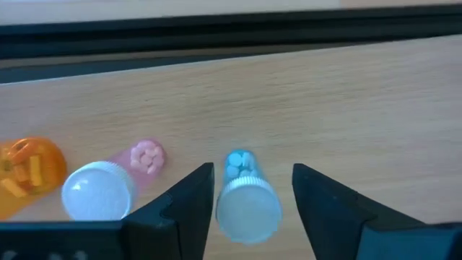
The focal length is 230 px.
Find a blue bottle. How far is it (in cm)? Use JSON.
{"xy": [245, 196], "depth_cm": 8.9}
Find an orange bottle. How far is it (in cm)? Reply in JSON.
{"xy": [25, 177], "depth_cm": 13.8}
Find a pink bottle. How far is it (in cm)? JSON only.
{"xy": [107, 184], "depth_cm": 8.8}
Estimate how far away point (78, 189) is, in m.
0.088
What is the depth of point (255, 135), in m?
0.148
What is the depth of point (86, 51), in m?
0.168
